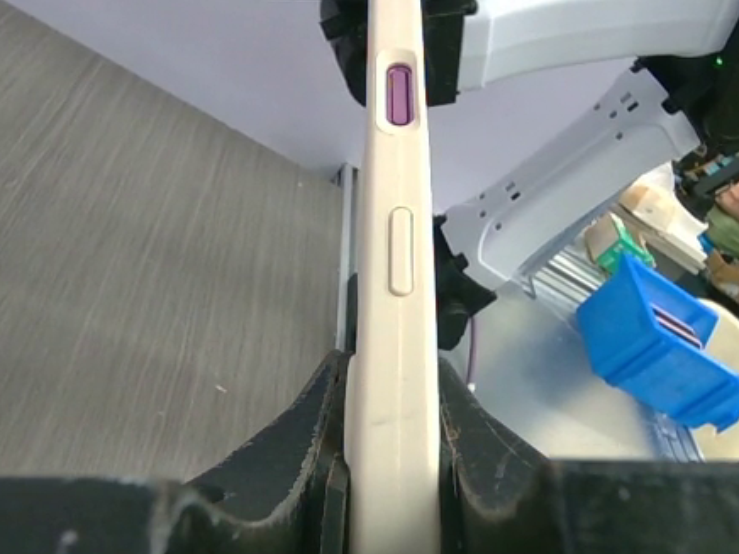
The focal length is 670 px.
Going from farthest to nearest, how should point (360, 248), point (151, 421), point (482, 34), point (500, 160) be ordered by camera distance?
point (500, 160), point (151, 421), point (482, 34), point (360, 248)

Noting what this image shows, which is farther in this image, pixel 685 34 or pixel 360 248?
pixel 685 34

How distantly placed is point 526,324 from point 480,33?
0.553 meters

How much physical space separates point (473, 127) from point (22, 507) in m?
0.814

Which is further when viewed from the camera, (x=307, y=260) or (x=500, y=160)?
(x=500, y=160)

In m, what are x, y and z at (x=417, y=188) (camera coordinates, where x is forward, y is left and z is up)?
(0.113, -0.008, 0.015)

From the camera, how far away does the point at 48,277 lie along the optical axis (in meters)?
0.482

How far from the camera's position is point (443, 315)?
0.526m

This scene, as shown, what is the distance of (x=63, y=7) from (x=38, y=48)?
7.5cm

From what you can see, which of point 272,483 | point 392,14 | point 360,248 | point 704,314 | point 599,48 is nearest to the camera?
point 272,483

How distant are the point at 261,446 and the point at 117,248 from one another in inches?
19.03

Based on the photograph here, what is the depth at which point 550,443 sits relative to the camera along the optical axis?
0.702 metres

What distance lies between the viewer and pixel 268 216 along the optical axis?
0.684 meters

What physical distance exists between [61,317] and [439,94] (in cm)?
29.8

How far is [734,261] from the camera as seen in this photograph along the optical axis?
139.41 inches

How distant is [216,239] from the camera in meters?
0.611

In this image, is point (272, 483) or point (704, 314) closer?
point (272, 483)

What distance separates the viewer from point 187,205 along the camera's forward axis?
620mm

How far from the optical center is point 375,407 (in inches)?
3.45

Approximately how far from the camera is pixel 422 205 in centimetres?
11.1

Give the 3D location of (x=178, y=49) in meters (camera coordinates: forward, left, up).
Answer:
(0.735, 0.207, 0.247)

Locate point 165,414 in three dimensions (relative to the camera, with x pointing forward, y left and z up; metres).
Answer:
(0.460, 0.139, -0.094)

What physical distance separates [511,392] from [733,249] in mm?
4195
